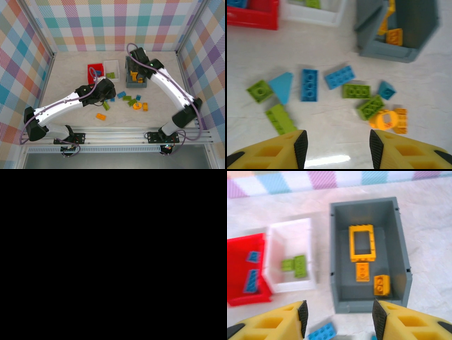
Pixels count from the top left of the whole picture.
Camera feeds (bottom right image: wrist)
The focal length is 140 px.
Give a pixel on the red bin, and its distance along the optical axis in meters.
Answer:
(248, 299), 0.350 meters

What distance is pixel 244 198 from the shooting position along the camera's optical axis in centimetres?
53.6

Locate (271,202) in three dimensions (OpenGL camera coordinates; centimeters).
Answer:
(-24.9, 20.1, -51.1)

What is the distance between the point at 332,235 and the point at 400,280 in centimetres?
16.9

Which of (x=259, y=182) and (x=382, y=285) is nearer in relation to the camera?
(x=382, y=285)

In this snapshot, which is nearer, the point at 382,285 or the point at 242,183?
the point at 382,285

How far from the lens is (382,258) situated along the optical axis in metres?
0.380

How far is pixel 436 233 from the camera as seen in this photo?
0.388 metres

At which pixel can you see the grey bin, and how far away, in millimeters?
(334, 259), 281 millimeters

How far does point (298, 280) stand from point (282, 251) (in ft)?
0.331

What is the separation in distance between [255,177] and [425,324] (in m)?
0.588

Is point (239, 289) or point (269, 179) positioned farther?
point (269, 179)

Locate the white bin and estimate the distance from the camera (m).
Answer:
(290, 285), 0.349 m

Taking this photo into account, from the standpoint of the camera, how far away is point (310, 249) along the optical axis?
1.101ft

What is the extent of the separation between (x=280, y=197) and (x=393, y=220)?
1.374 feet

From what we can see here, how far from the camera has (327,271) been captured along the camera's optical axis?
0.393 m

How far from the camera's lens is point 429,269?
359mm

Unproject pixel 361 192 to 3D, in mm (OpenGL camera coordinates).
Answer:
(81, 217, -472)

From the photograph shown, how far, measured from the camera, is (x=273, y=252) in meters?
0.365

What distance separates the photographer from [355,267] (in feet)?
1.252
